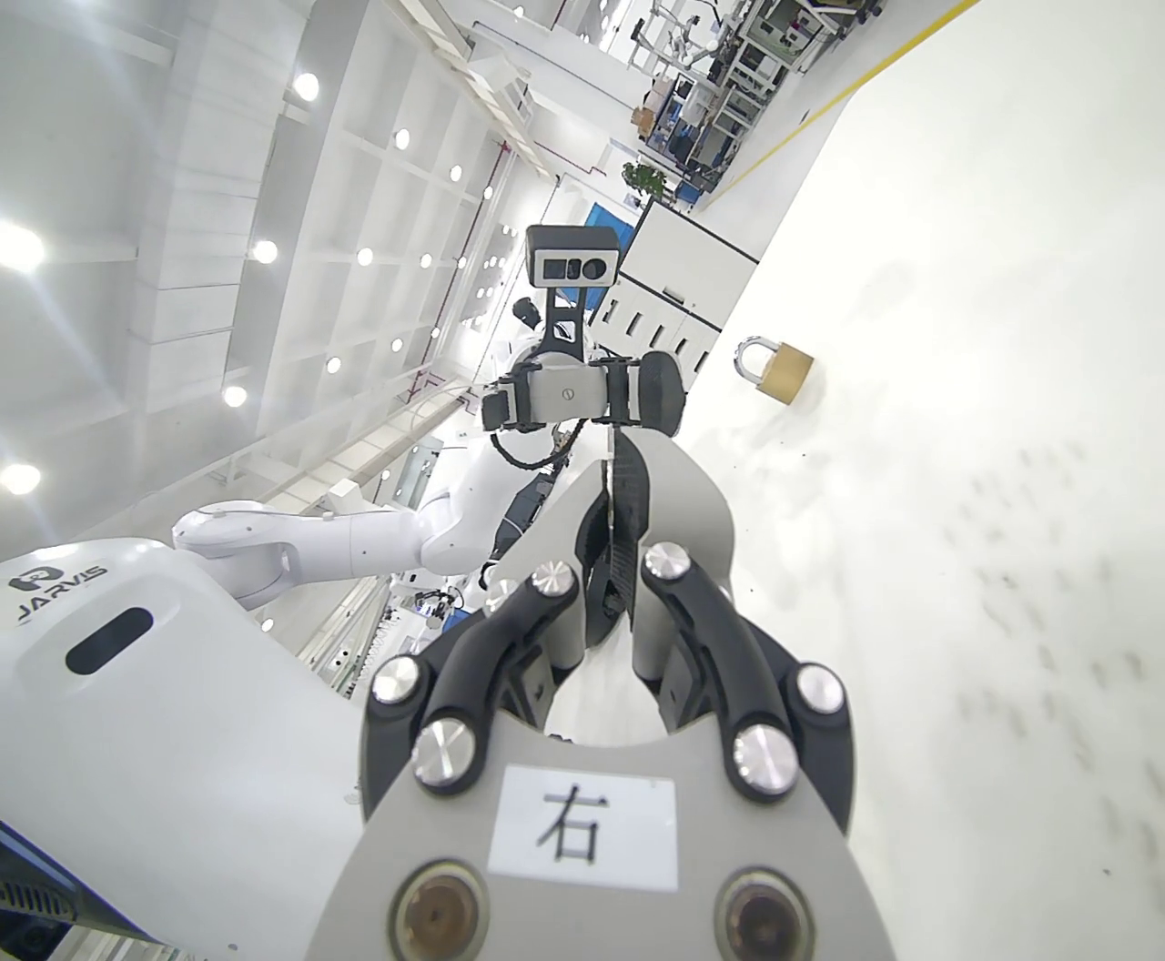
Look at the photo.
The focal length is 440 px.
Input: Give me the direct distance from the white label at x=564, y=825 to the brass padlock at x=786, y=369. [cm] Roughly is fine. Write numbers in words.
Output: thirty-seven centimetres
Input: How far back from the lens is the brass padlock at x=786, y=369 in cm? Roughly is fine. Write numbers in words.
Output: thirty-six centimetres
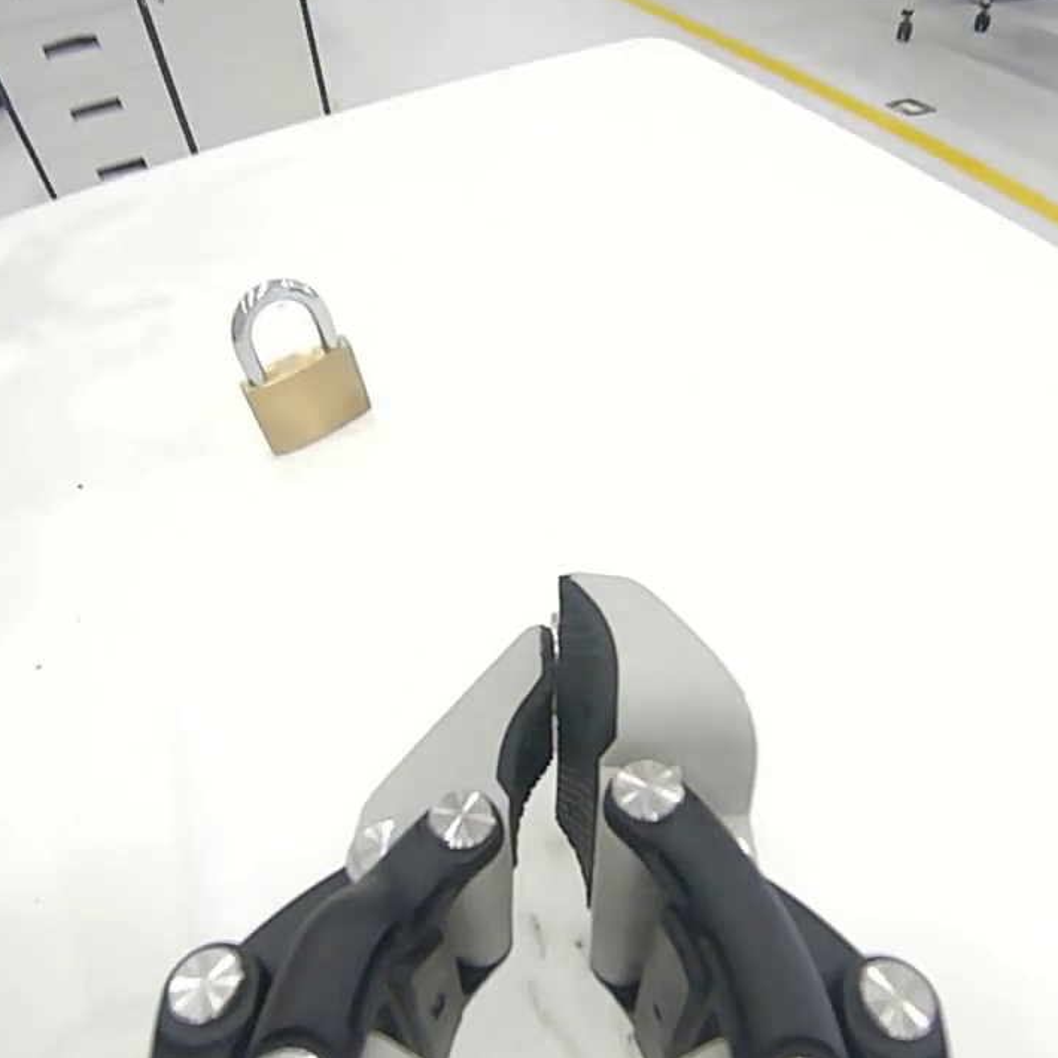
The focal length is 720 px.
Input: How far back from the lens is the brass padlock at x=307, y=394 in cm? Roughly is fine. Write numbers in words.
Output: twenty-seven centimetres
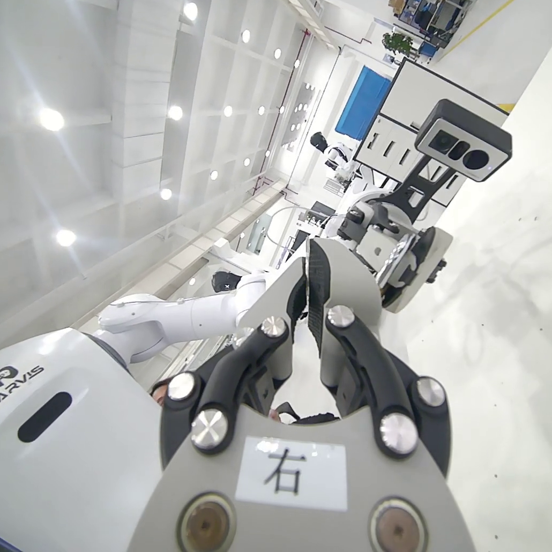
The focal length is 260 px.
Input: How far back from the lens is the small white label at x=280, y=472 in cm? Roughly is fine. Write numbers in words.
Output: six centimetres
